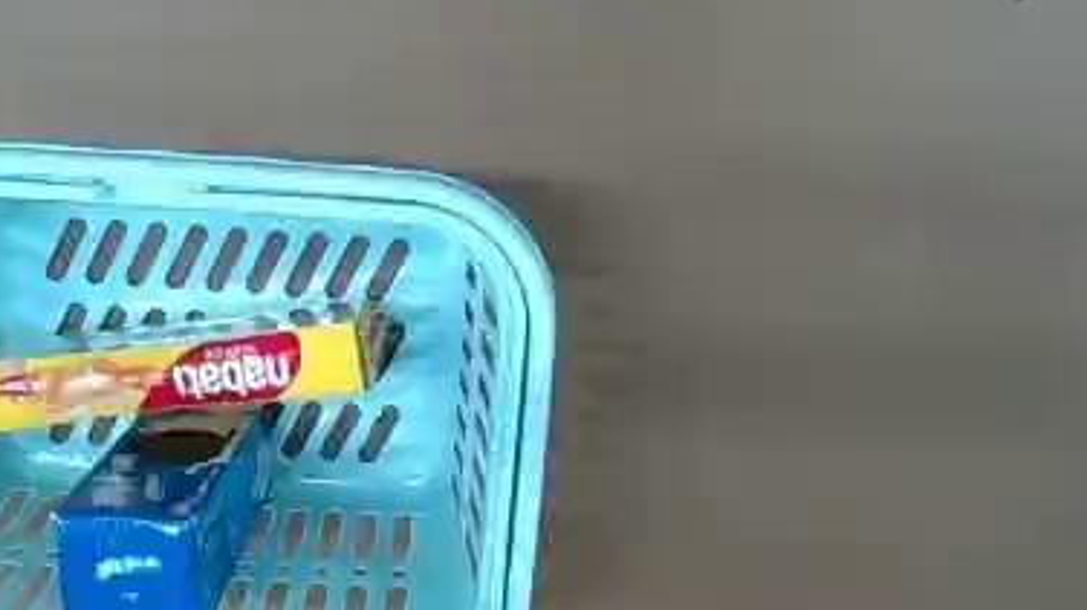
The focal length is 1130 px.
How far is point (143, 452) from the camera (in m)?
0.527
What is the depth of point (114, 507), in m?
0.469
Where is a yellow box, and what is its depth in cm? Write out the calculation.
Location: (250, 357)
Edge pixels: (164, 329), (173, 410)
Size in pixels = sqrt((173 - 164)^2 + (410 - 329)^2) = 81 px
Physical size: about 3.8 cm
Distance = focal length * physical size / size in pixels = 1130 * 3.8 / 81 = 53.0 cm
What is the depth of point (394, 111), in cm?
59.1
